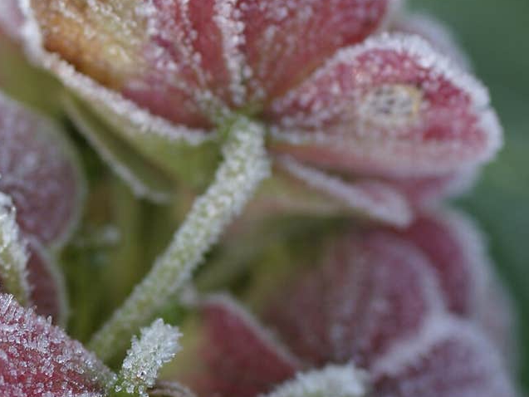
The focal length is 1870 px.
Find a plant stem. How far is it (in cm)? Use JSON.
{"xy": [192, 235], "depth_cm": 12.7}
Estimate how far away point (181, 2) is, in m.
0.124
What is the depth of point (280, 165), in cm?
13.4
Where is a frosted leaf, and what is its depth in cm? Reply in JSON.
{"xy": [133, 7], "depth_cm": 12.4}
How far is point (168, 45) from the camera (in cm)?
12.6
